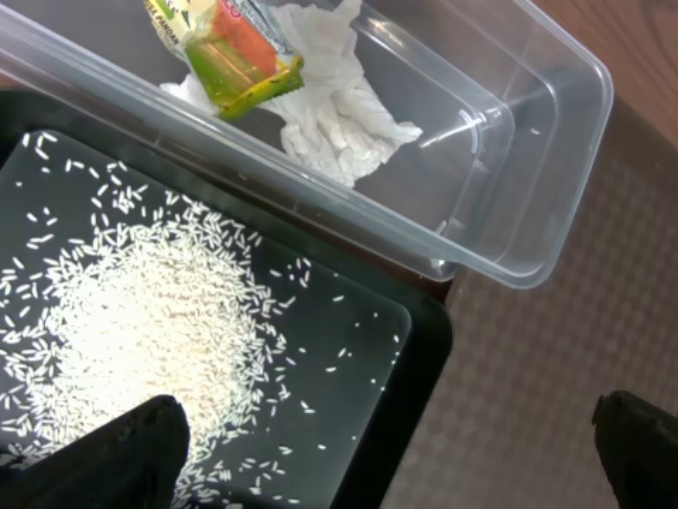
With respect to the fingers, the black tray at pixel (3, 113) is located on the left.
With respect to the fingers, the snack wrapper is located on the left.
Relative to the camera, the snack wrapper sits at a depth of 22 centimetres.
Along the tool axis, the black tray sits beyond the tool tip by 16 centimetres.
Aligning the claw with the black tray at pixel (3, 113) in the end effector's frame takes 19 centimetres left and 4 centimetres up.
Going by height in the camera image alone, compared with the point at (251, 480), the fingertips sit higher.
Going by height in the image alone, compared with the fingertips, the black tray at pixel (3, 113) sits higher.
